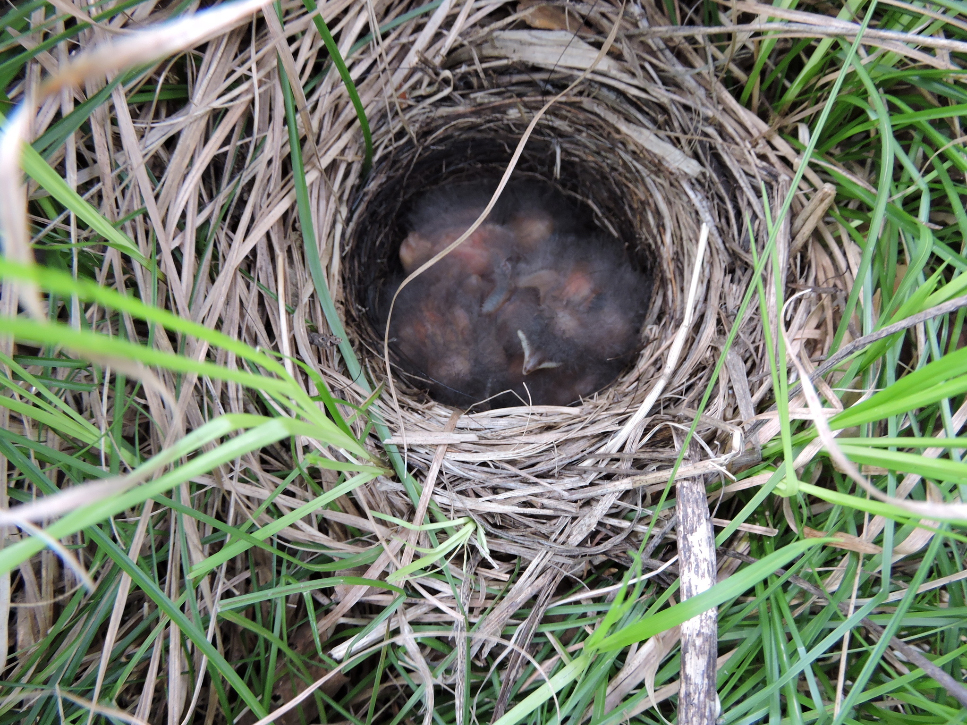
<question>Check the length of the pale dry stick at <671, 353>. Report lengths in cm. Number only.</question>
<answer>5.3</answer>
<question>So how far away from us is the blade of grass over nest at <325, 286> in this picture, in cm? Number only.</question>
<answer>13.7</answer>
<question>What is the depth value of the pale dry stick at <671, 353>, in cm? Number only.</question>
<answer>14.7</answer>
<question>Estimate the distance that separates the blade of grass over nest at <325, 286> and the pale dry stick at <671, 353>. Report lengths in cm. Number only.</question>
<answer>7.1</answer>
